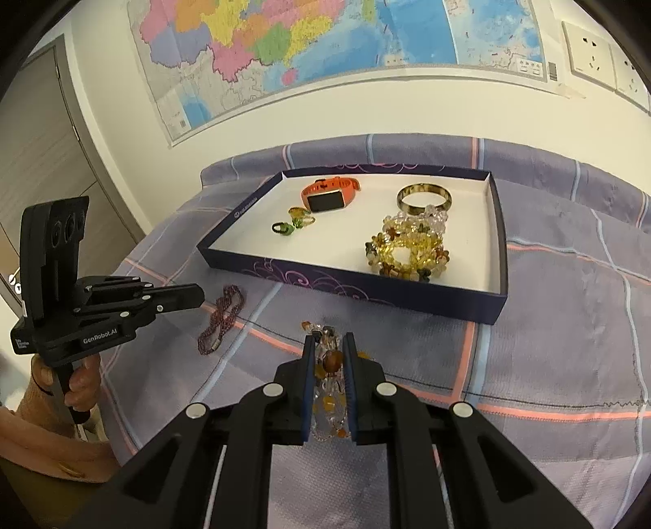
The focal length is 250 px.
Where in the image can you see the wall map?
(326, 53)

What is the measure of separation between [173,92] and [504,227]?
0.766 metres

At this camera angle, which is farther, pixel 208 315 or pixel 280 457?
pixel 208 315

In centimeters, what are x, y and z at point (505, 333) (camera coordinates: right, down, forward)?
(12.0, 3.4, 13.3)

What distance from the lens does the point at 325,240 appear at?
24.9cm

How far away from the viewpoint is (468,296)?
5.21 inches

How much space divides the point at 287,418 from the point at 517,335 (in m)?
0.152

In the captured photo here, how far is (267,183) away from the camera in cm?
33.7

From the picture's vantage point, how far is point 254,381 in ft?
0.528

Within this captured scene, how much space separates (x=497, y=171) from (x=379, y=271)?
0.859 ft

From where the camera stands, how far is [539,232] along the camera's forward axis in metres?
0.178

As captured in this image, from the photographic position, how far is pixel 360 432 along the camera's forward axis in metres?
0.064

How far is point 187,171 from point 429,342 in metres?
0.825

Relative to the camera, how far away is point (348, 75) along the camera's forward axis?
0.946 ft

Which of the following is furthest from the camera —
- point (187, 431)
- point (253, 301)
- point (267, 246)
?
point (267, 246)

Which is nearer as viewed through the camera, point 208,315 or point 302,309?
point 302,309

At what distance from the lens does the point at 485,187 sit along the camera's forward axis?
9.08 inches

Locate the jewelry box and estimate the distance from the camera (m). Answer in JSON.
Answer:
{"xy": [244, 212], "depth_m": 0.311}

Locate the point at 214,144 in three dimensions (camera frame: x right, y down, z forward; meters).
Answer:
(-0.287, -0.351, 0.520)
